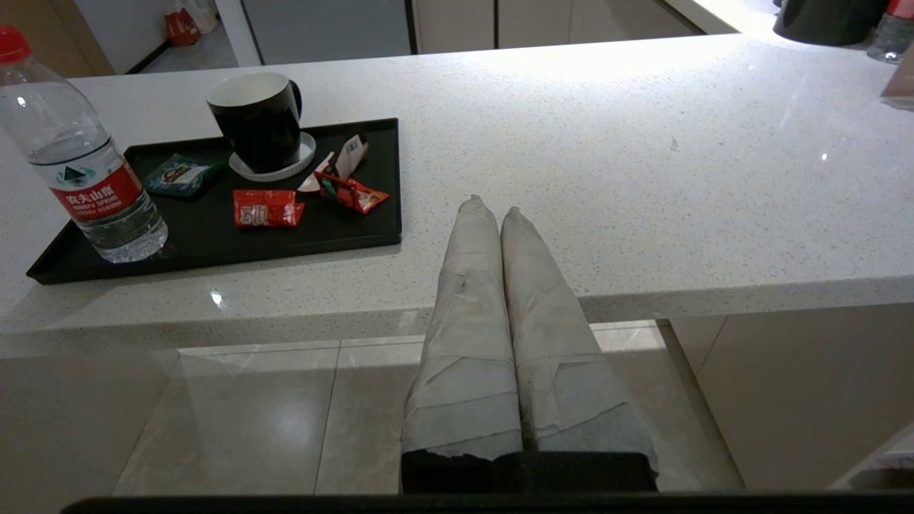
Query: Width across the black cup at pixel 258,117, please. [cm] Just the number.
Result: 8.6
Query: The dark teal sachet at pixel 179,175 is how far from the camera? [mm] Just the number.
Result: 522
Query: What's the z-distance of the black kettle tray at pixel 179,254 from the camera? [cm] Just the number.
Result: 44.3
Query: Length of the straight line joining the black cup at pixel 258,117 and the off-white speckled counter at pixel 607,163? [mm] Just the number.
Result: 386
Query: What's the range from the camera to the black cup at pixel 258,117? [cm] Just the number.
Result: 48.9
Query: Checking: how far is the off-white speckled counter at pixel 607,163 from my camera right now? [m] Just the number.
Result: 0.522
